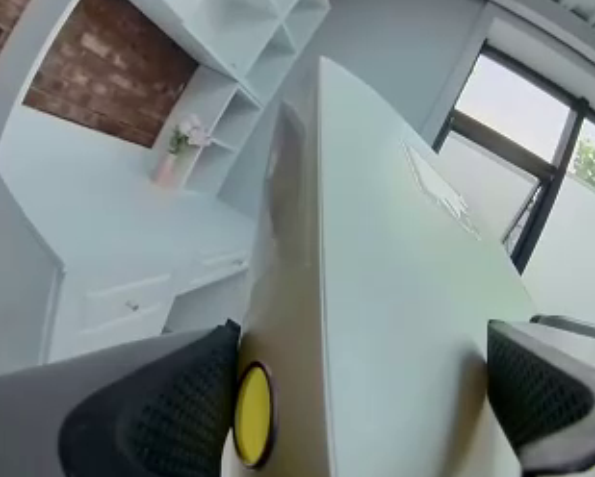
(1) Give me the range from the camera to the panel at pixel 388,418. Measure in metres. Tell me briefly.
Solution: The panel at pixel 388,418 lies at roughly 0.08 metres from the camera.
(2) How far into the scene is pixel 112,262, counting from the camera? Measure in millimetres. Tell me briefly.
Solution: The range from the camera to pixel 112,262 is 582 millimetres.
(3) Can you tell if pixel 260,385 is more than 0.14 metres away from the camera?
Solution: no
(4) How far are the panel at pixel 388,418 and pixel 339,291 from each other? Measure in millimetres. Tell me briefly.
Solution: A string stretched from the panel at pixel 388,418 to pixel 339,291 would measure 41 millimetres.
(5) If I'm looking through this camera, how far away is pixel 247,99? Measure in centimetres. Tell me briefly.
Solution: Pixel 247,99 has a depth from the camera of 126 centimetres.
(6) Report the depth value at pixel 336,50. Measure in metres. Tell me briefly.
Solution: The distance between the lens and pixel 336,50 is 1.53 metres.
